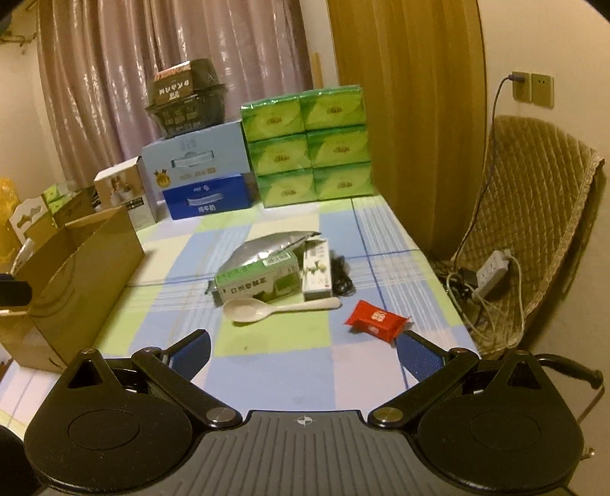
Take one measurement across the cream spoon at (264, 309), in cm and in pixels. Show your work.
True size ≈ 15.4 cm
Edge pixels: (223, 312), (340, 306)
Apparent size = √((340 − 223)² + (312 − 306)²) = 117 px
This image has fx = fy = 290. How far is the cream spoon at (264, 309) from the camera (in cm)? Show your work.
Distance = focal length × true size ÷ apparent size = 290 × 15.4 ÷ 117 = 38.2 cm
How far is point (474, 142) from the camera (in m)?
0.76
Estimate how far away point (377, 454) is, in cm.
4.4
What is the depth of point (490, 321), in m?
0.64
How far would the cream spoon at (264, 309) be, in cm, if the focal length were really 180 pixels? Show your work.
Distance = focal length × true size ÷ apparent size = 180 × 15.4 ÷ 117 = 23.7 cm
